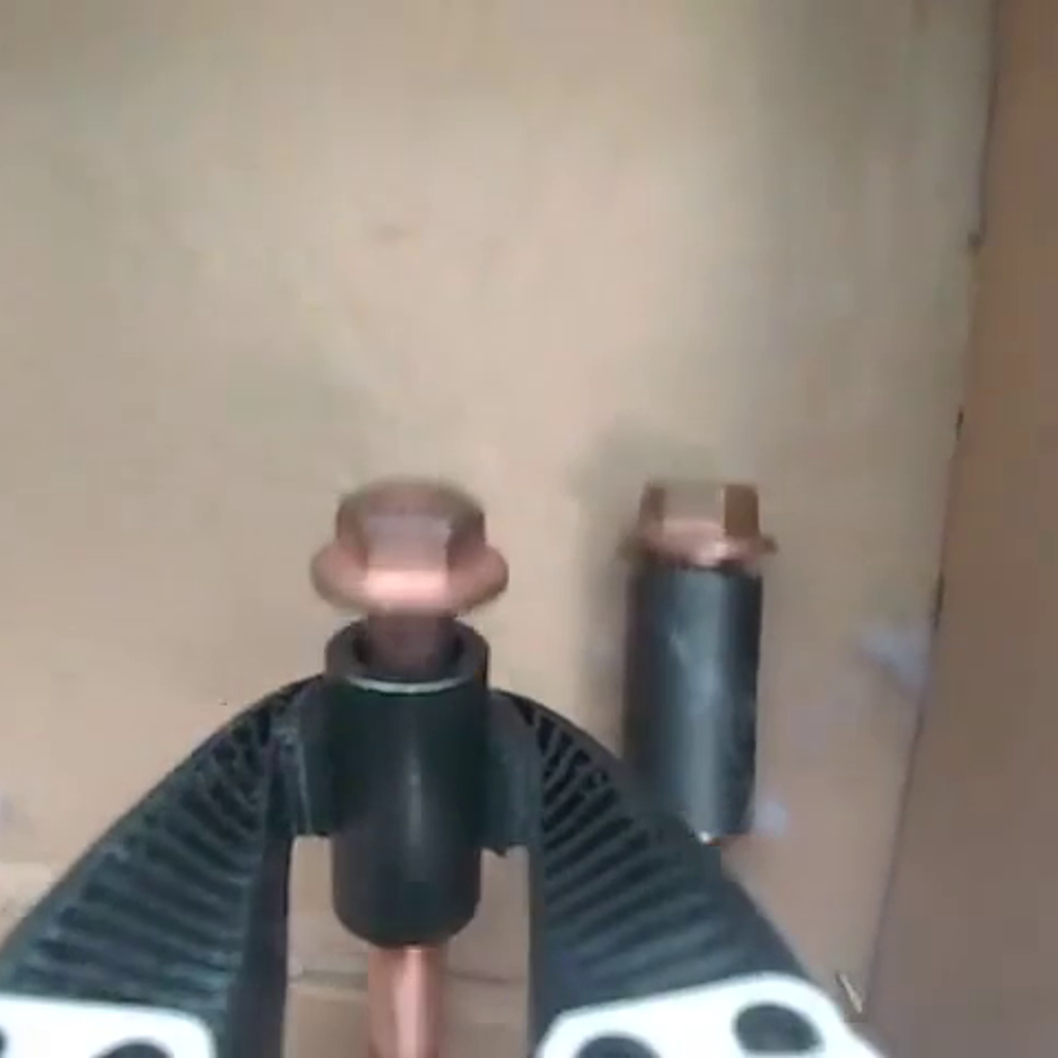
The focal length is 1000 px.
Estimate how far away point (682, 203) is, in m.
0.158
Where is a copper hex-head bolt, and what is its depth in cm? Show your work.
Position in the image: (693, 523)
Opposite edges: (637, 520), (760, 527)
Apparent size = √((760 − 637)² + (527 − 520)²) = 123 px
Real size ≈ 1.8 cm
Distance from the camera = focal length × real size / apparent size = 1000 × 1.8 / 123 = 14.6 cm
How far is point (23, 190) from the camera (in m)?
0.172
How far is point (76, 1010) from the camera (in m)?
0.074
